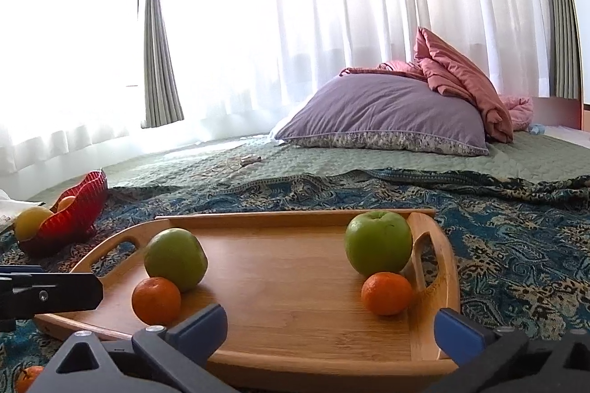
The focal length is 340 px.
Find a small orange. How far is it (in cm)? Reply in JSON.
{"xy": [386, 294], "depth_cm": 22.3}
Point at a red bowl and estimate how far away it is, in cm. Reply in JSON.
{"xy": [72, 225], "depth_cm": 40.9}
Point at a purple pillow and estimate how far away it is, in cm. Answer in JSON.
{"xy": [374, 112], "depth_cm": 94.8}
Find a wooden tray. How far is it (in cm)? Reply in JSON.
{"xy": [302, 333], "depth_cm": 22.5}
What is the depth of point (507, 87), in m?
1.426
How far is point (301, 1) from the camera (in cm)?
143.0
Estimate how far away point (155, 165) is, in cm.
122.1
